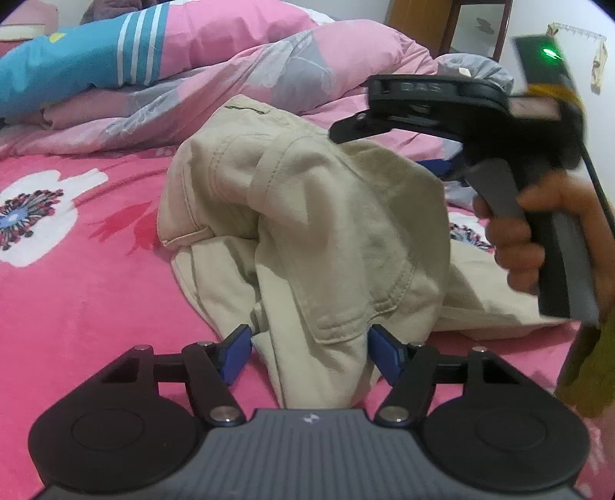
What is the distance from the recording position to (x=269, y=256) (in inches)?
6.77

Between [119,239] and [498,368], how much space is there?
0.275 metres

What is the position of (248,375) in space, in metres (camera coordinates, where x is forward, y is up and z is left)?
(0.149, -0.063, 0.034)

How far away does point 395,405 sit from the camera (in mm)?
63

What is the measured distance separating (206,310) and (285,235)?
7.0 centimetres

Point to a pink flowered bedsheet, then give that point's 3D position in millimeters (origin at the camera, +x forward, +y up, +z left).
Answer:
(77, 289), at (159, -19, 171)

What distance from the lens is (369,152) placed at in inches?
6.41

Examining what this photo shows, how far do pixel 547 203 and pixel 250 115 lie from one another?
239 mm

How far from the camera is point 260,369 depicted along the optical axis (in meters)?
0.153

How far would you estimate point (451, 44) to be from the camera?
1912 mm

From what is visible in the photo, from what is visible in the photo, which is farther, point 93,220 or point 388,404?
point 93,220

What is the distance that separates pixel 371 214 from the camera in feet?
0.497

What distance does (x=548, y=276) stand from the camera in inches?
4.83

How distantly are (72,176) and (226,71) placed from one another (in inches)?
10.64

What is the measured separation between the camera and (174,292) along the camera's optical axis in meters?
0.187

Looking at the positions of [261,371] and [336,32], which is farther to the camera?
[336,32]

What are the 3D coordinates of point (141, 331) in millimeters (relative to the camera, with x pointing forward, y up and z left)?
(152, -42, 104)

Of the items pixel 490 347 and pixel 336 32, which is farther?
pixel 336 32
